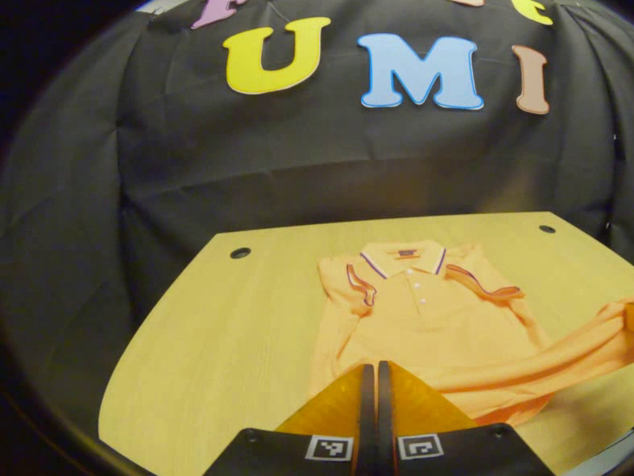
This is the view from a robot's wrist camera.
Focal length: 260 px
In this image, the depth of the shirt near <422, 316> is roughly 36 centimeters.
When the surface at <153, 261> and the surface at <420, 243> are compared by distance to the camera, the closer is the surface at <420, 243>.
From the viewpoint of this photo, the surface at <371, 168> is 72 centimeters away.
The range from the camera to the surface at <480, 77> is 50 centimeters.
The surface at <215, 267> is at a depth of 63 centimeters.
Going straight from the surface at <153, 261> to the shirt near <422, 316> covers 108 centimeters.
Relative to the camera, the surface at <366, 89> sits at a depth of 62 centimeters.
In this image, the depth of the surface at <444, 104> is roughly 59 centimeters.
